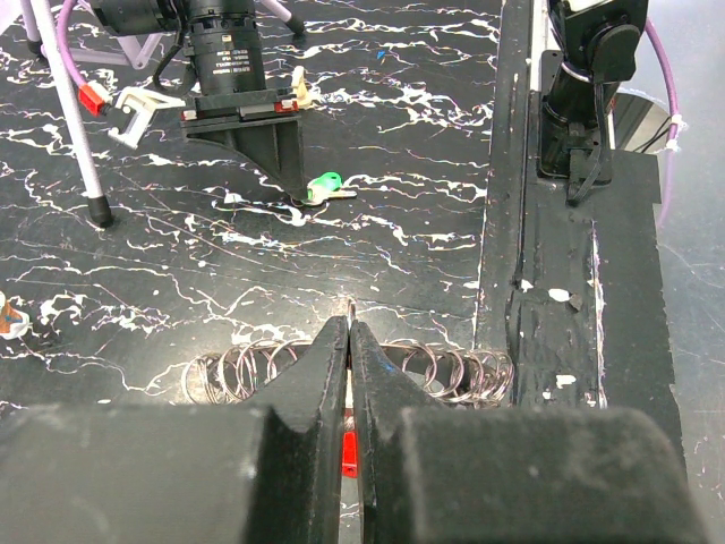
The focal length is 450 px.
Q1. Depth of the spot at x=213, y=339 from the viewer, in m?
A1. 0.383 m.

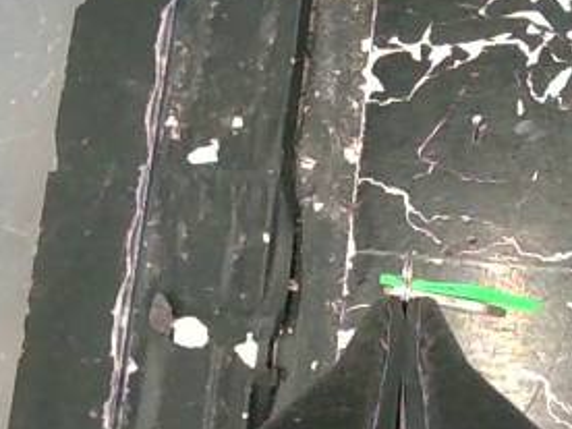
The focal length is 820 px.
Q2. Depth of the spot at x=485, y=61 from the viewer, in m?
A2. 0.305 m.

